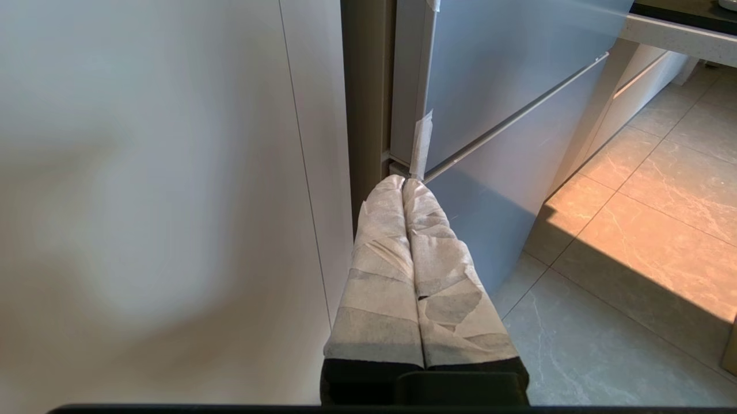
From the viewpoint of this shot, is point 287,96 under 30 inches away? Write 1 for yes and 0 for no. 1
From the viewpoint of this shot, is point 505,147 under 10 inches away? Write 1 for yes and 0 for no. 0
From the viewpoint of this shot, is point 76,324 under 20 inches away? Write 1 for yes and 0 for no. 1
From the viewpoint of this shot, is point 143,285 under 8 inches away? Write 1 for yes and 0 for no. 0
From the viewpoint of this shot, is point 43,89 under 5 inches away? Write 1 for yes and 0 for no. 0
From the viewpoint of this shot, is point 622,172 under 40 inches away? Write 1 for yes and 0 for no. 0
